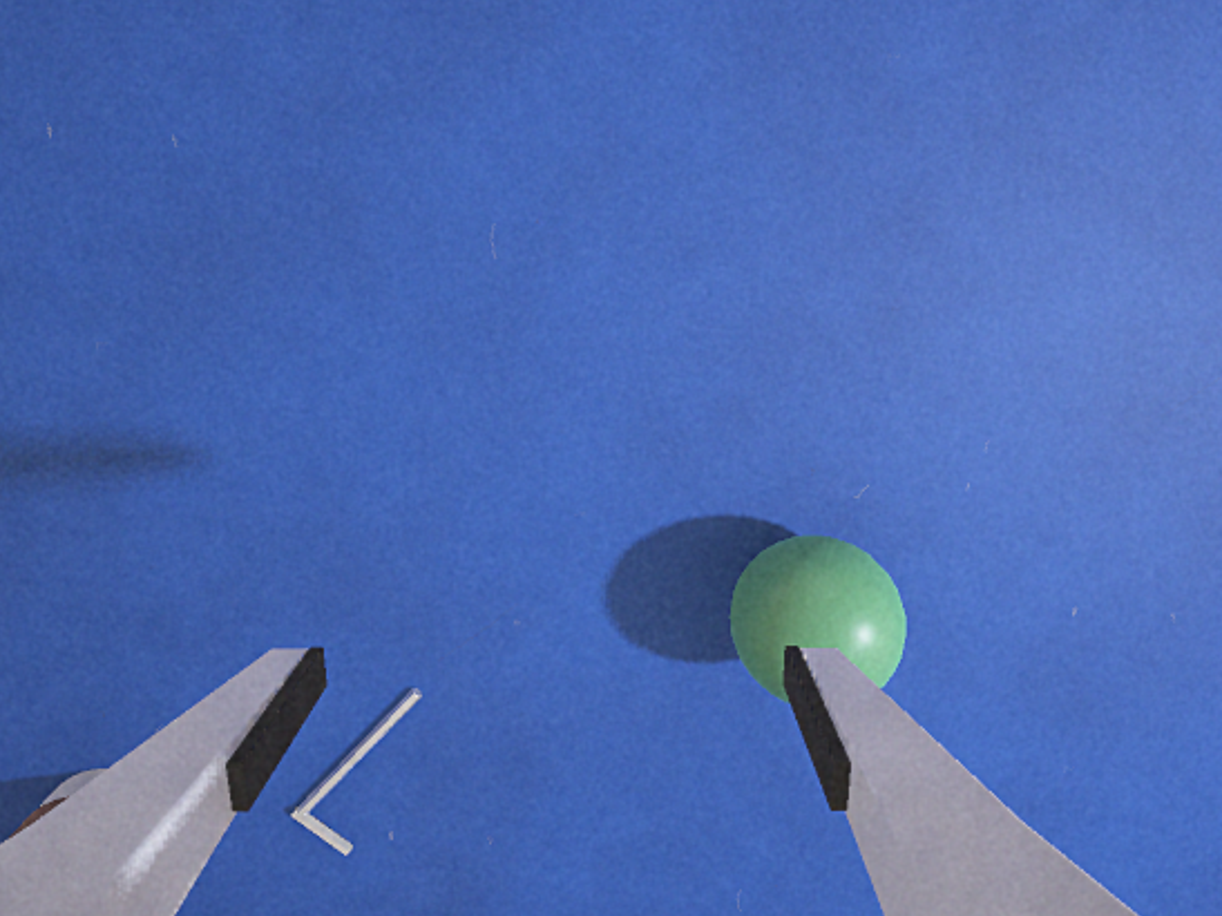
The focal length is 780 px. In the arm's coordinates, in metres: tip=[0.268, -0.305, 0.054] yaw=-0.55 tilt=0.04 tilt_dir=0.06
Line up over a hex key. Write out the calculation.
Hex key: pixel (345, 769)
Spot straight below the gripper: (569, 455)
Offset right in the image ≈ -0.085 m
Offset up in the image ≈ -0.119 m
Image right, in the arm's axes = (cos(yaw), sin(yaw)) = (cos(-0.55), sin(-0.55)) = (0.853, -0.523)
Image up, in the arm's axes = (-sin(yaw), cos(yaw)) = (0.523, 0.853)
Move = offset right × image right + offset up × image up = -0.085 × (0.853, -0.523) + (-0.119) × (0.523, 0.853) = (-0.135, -0.057) m
Goal = tip + move = (0.268, -0.305) + (-0.135, -0.057) = (0.133, -0.362) m
Distance to move = √((-0.135)² + (-0.057)²) = 0.147 m
Lined up before moving (within 0.02 m)? 0.147 ≥ 0.02, so no
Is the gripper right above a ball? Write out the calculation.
Ball: pixel (816, 608)
Spot straight below the gripper: (569, 455)
Offset right in the image ≈ 0.074 m
Offset up in the image ≈ -0.034 m
Image right, in the arm's axes = (cos(yaw), sin(yaw)) = (cos(-0.55), sin(-0.55)) = (0.853, -0.523)
Image up, in the arm's axes = (-sin(yaw), cos(yaw)) = (0.523, 0.853)
Move = offset right × image right + offset up × image up = 0.074 × (0.853, -0.523) + (-0.034) × (0.523, 0.853) = (0.045, -0.068) m
Goal = tip + move = (0.268, -0.305) + (0.045, -0.068) = (0.313, -0.373) m
Distance to move = √(0.045² + (-0.068)²) = 0.082 m
Lined up (within 0.02 m)? 0.082 ≥ 0.02, so no
